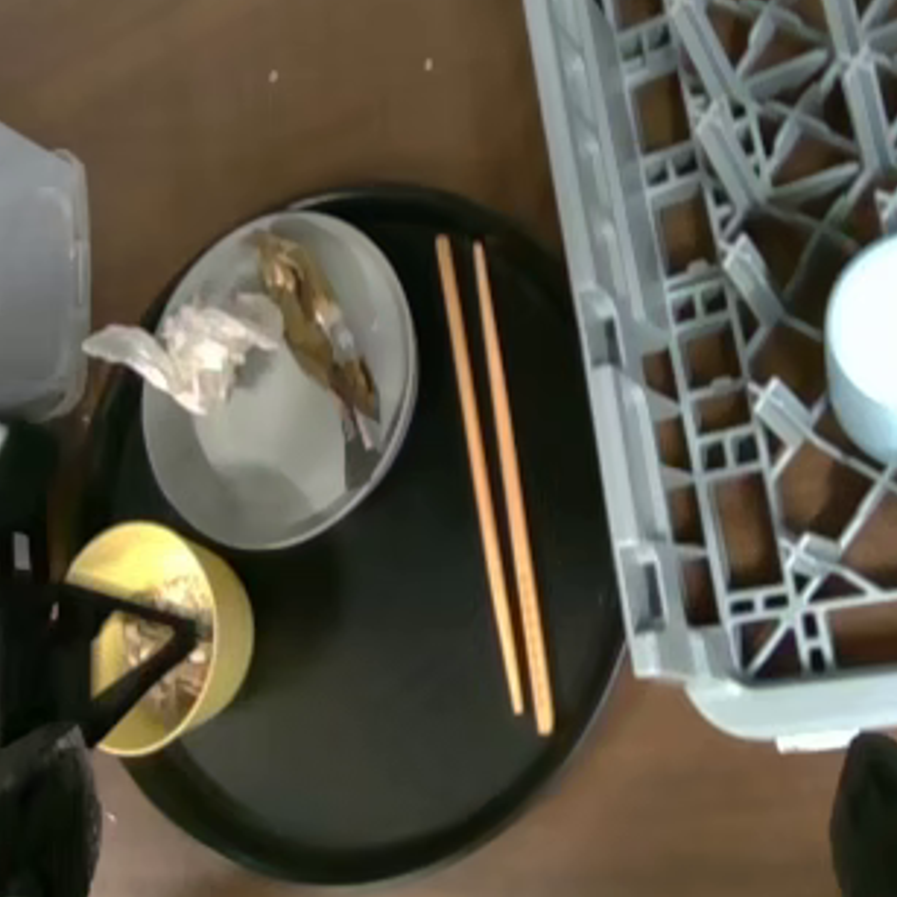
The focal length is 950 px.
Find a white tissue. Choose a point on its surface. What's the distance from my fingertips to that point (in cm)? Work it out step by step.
Where the fingertips would meet: at (456, 777), depth ≈ 9.5 cm
White tissue: at (185, 357), depth ≈ 52.6 cm
Forward = object depth − fingertip depth = 52.6 − 9.5 = 43.1 cm
Right of the fingertips ≈ -15.1 cm
Down from the fingertips ≈ -7.4 cm
Straight-line distance = √(forward² + right² + down²) = √(43.1² + (-15.1)² + (-7.4)²) = 46.3 cm
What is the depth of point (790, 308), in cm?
40.6
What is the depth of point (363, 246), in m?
0.507
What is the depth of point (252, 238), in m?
0.545
